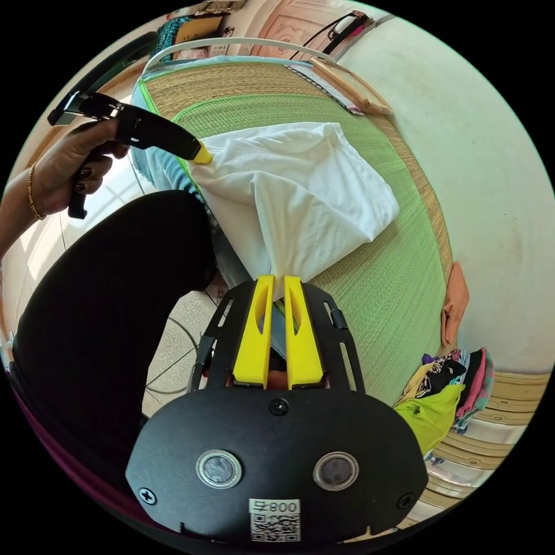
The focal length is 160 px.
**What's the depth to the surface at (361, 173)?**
0.23 m

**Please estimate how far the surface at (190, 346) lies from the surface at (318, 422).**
0.72 m

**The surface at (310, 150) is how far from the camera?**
0.19 m

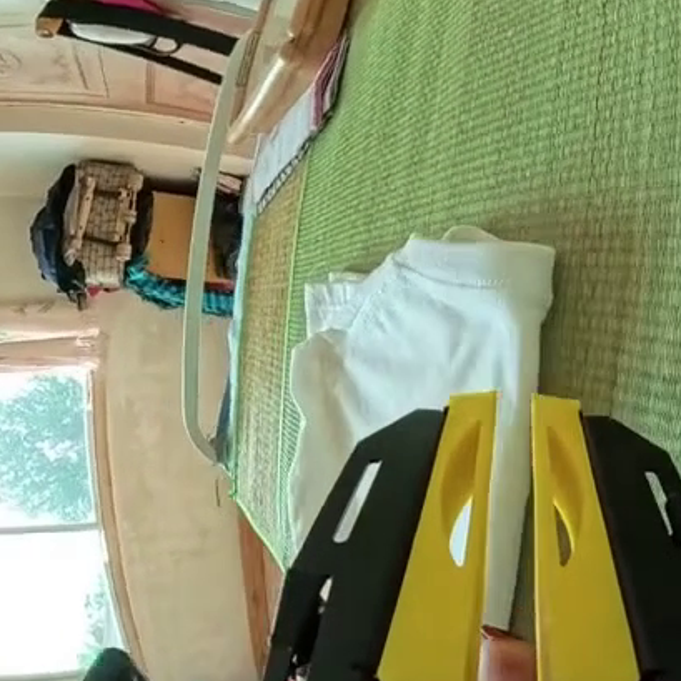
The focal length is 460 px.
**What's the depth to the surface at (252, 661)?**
3.17 m

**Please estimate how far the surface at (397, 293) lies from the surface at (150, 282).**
2.08 m

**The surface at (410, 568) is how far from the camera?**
0.07 m

